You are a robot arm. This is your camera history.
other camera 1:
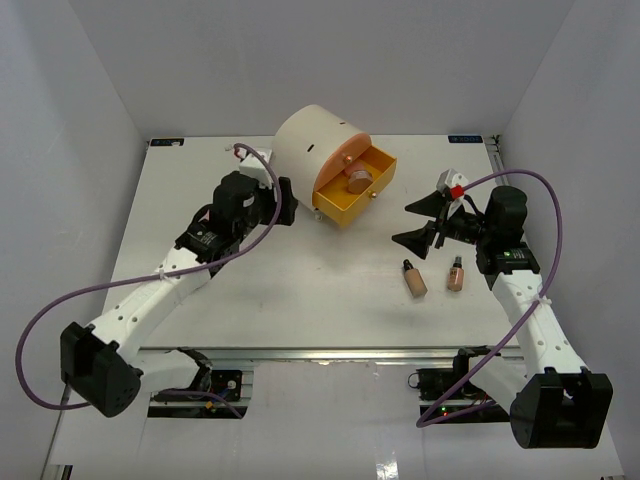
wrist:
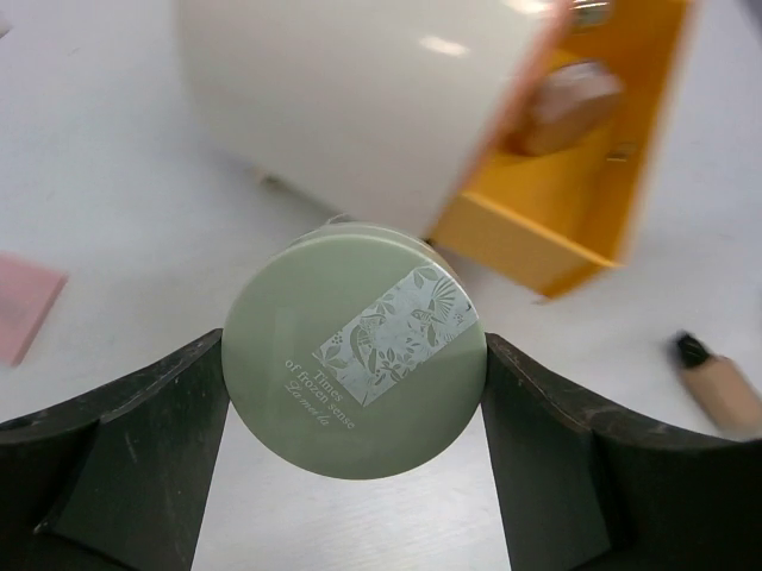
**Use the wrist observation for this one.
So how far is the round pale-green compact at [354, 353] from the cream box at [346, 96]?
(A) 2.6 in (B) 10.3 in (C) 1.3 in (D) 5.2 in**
D

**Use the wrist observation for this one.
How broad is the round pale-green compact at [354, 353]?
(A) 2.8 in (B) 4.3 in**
A

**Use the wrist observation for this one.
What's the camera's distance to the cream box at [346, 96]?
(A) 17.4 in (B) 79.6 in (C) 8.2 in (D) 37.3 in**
C

